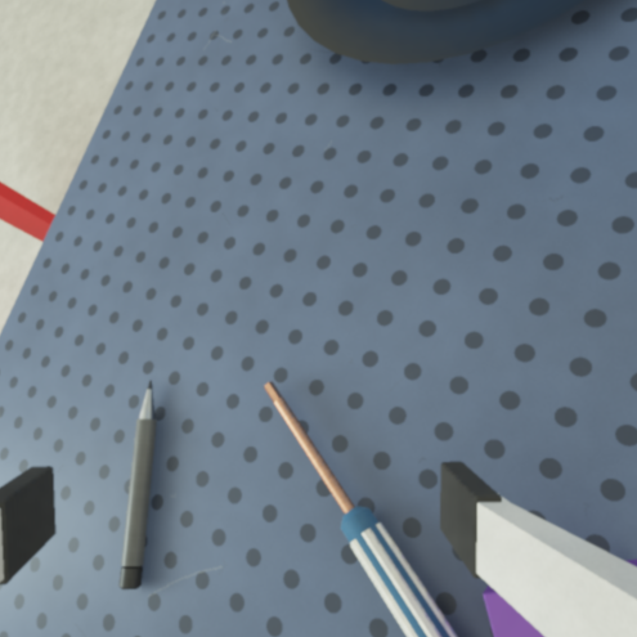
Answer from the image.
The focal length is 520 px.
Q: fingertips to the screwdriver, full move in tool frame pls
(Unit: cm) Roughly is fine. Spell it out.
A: Right: five centimetres; down: four centimetres; forward: four centimetres
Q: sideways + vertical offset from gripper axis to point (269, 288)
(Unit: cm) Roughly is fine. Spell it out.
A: Right: zero centimetres; up: six centimetres
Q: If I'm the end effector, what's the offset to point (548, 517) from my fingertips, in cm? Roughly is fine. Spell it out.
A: Right: ten centimetres; down: two centimetres; forward: four centimetres
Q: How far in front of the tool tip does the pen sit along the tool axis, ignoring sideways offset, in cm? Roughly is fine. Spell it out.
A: Eleven centimetres
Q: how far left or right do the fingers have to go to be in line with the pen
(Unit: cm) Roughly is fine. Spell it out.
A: Left: six centimetres
